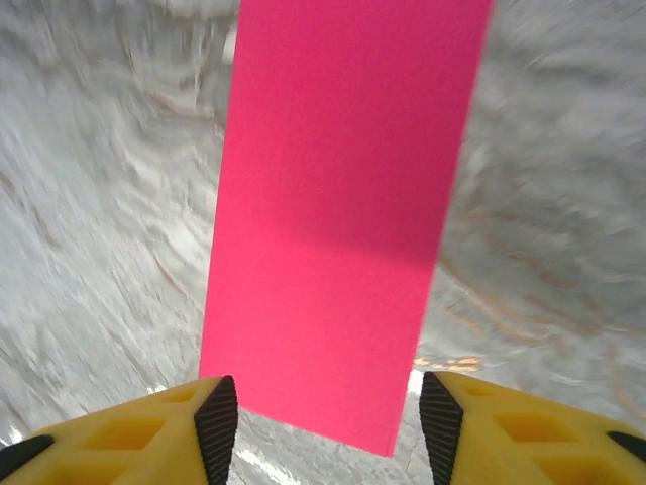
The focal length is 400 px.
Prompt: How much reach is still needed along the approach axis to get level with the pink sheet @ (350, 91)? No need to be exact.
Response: 0.09 meters.

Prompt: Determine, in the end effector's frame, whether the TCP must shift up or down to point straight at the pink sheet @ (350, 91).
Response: Up.

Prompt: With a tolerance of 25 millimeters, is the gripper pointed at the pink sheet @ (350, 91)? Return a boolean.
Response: False

